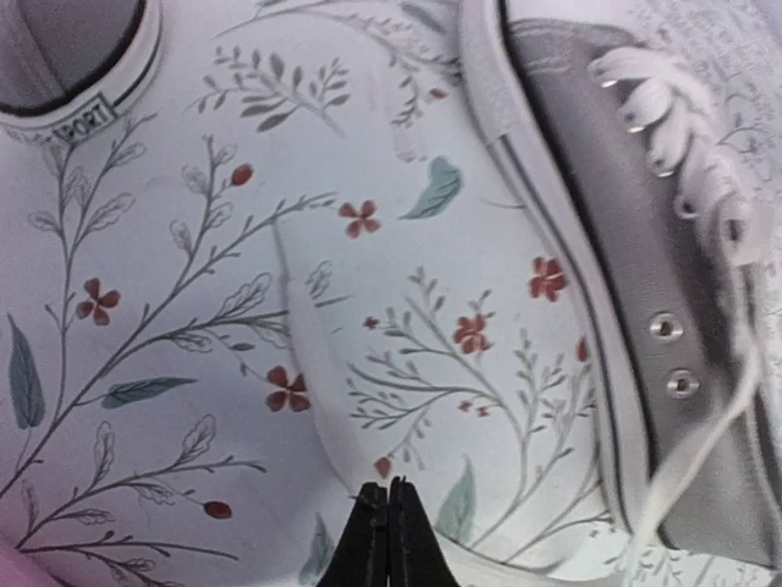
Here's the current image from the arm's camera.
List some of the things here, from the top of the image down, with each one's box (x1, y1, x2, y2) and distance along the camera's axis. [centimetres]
gray sneaker: [462, 0, 782, 569], 10.2 cm
white shoelace: [274, 48, 772, 587], 9.5 cm

